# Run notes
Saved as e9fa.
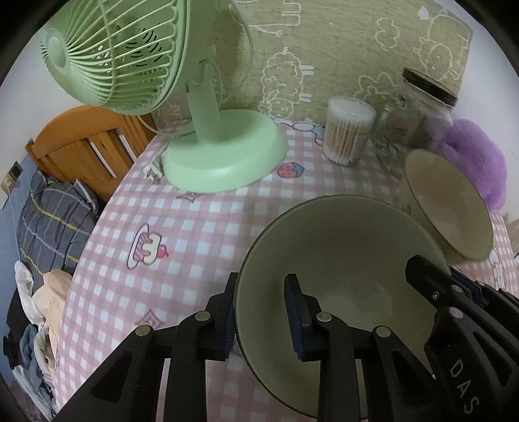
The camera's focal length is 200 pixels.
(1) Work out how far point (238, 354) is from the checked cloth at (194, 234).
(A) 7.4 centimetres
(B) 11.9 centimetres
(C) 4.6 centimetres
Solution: B
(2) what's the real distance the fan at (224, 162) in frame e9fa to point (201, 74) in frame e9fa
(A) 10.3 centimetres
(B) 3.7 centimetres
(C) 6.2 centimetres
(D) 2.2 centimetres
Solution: A
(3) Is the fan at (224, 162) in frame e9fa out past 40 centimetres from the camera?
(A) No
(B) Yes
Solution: A
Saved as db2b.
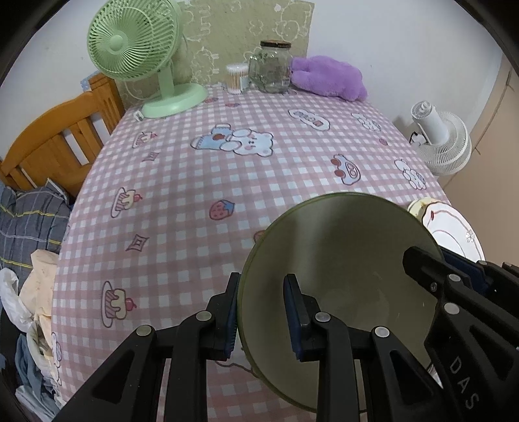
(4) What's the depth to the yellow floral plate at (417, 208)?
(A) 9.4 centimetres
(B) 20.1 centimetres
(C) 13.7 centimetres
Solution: B
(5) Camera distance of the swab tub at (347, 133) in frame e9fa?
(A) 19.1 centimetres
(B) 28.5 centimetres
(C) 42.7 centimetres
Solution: A
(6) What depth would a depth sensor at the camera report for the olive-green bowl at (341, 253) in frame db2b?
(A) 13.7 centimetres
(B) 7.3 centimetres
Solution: A
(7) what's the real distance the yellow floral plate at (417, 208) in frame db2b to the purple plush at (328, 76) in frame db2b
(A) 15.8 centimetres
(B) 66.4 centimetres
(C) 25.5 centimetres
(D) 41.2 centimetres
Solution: D
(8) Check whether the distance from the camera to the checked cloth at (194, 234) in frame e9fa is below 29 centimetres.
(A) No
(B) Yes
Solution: B
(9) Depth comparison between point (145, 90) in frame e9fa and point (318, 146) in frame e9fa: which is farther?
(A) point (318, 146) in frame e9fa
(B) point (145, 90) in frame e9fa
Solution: A
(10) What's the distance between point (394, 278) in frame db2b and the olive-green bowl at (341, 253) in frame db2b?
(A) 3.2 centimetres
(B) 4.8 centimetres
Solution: B
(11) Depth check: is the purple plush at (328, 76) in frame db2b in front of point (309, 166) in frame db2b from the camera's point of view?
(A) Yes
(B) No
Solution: B
